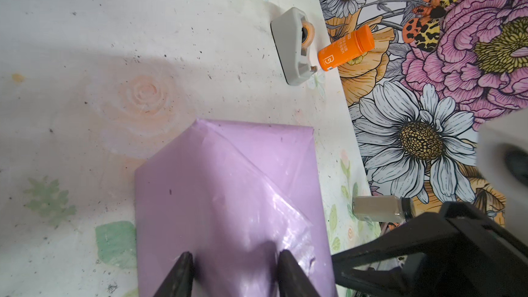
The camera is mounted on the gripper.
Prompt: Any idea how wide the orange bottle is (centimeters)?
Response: 5.1

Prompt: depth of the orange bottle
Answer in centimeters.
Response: 44.6

